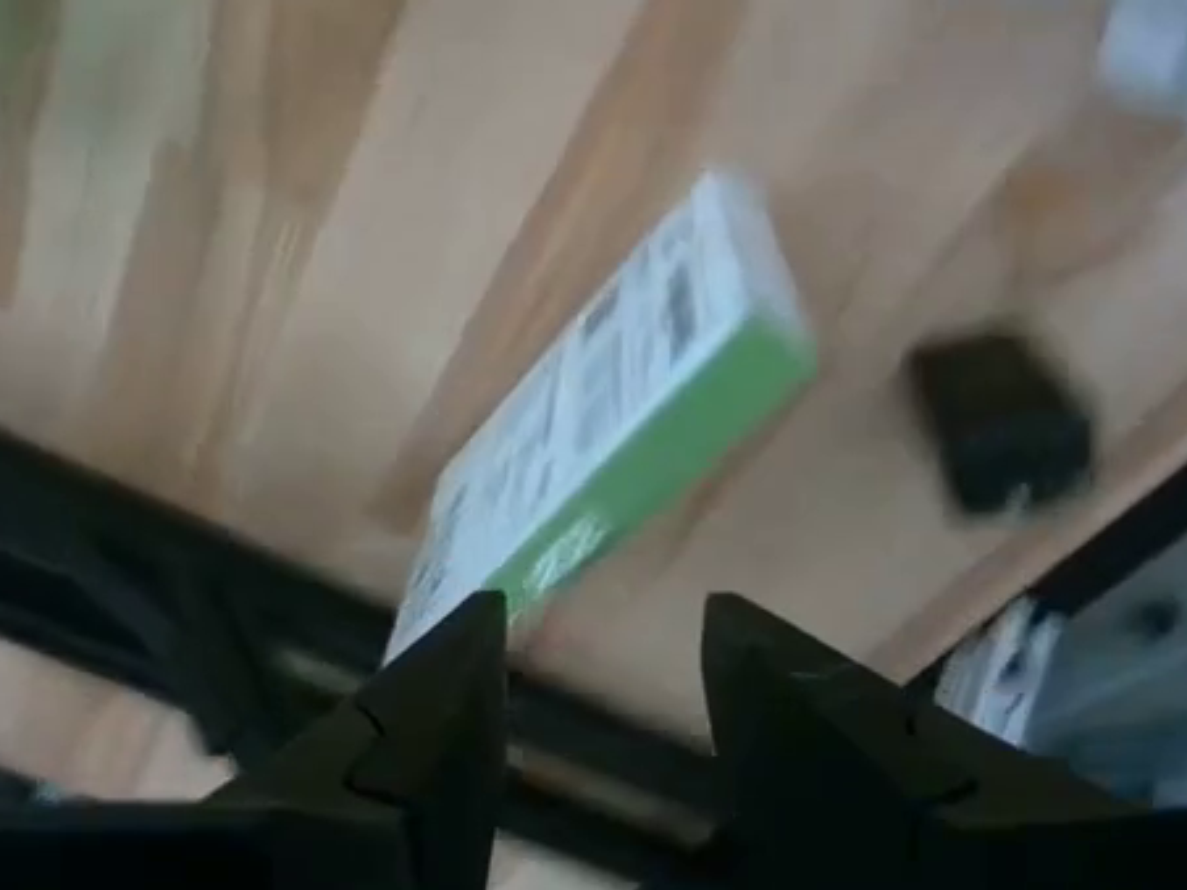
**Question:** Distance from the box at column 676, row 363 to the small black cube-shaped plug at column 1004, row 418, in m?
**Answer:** 0.089 meters

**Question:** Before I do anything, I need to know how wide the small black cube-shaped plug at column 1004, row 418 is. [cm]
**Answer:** 2.8 centimeters

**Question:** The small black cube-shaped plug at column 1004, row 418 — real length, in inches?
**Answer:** 1.7 inches

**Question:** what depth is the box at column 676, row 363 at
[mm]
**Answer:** 138 millimeters

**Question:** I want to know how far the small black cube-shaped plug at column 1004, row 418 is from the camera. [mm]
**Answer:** 181 millimeters

